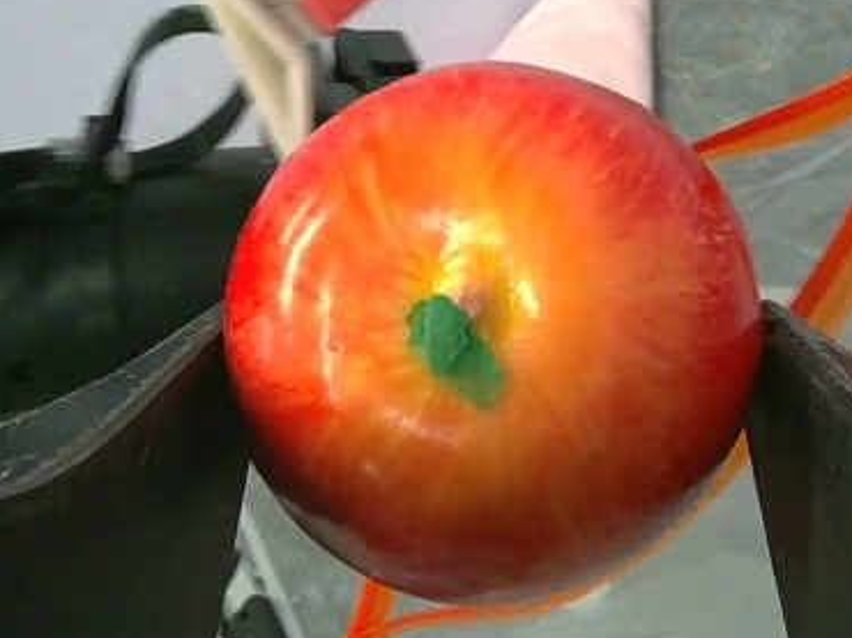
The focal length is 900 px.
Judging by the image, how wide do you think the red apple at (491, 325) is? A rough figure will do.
~7 cm
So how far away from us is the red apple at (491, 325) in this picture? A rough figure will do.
~11 cm
